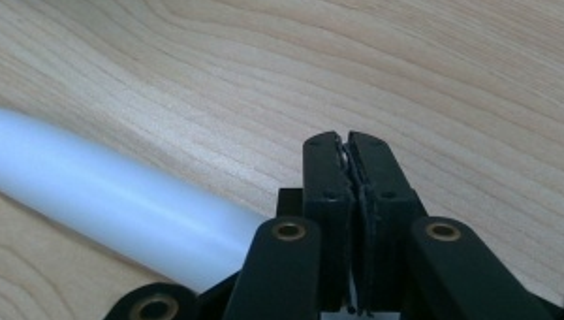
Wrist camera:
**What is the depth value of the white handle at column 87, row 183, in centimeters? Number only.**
12.3

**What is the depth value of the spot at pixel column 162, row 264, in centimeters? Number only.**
9.6

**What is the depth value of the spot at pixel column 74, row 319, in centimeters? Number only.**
12.3

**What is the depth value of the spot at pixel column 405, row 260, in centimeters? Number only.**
7.6

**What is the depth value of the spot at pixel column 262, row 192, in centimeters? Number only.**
13.2

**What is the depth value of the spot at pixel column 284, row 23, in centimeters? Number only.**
15.6

